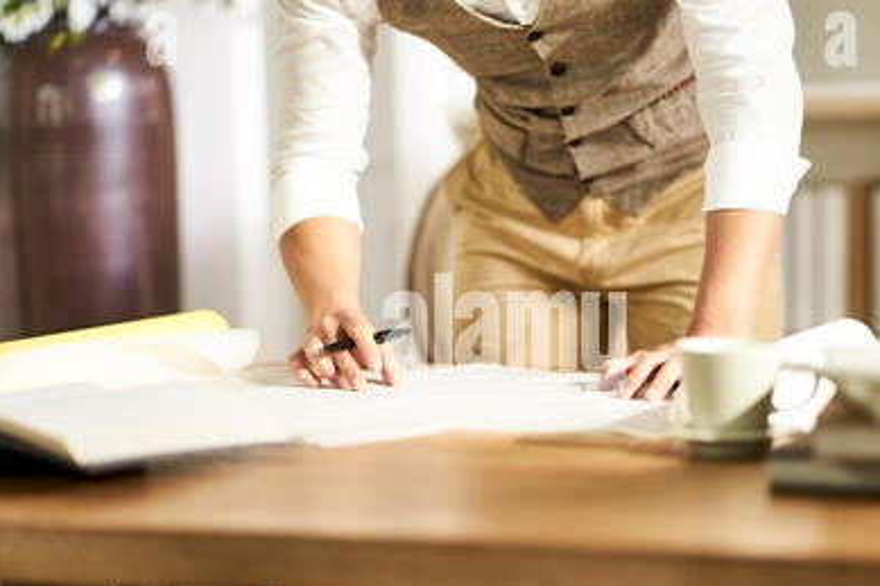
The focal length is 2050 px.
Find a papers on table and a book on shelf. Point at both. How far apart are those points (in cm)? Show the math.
Papers on table: at (451, 406), depth ≈ 221.7 cm
Book on shelf: at (847, 254), depth ≈ 437.4 cm
Gap across the image ≈ 83.7 cm
Depth gap = 437.4 - 221.7 = 215.7 cm
Straight-line distance = sqrt(gap across the image^2 + depth gap^2) = sqrt(83.7^2 + 215.7^2) = 231.4 cm
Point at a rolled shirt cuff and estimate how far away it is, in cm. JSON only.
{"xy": [752, 177], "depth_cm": 241.8}
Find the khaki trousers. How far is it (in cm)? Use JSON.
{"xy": [650, 320], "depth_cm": 302.3}
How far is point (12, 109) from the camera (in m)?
3.723
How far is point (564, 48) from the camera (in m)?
2.830
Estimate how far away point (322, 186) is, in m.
2.699
